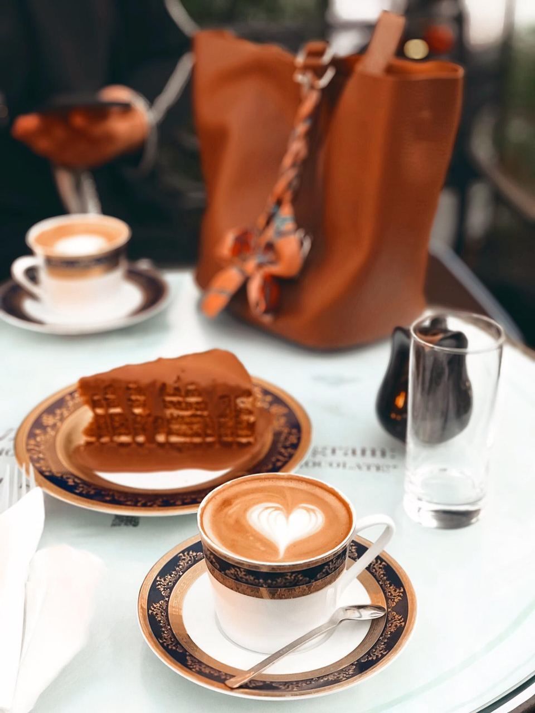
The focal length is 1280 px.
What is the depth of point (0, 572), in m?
0.695
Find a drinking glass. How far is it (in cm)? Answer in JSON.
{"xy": [451, 417], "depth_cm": 82.5}
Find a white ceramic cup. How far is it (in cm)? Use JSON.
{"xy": [296, 582], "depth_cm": 66.0}
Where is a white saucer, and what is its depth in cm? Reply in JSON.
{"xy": [298, 672], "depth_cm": 66.2}
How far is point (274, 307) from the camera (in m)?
1.065
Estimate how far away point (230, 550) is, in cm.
66.9
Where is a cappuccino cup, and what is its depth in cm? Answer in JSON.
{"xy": [280, 555], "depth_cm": 66.7}
